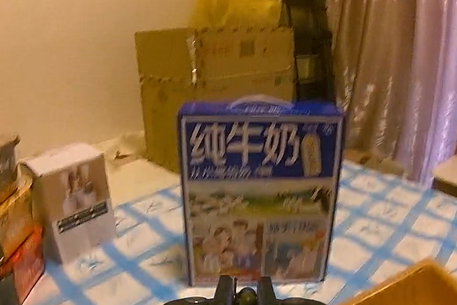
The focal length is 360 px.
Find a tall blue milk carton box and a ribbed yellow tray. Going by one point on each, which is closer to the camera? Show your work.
Tall blue milk carton box: pixel (260, 162), depth ~ 46.8 cm
Ribbed yellow tray: pixel (424, 294), depth ~ 42.4 cm
Comparison: 42.4 < 46.8
Closer to the camera: ribbed yellow tray
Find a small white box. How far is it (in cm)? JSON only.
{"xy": [71, 194], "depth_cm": 56.0}
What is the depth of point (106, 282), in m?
0.543
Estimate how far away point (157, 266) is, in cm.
59.0
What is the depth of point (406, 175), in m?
1.622
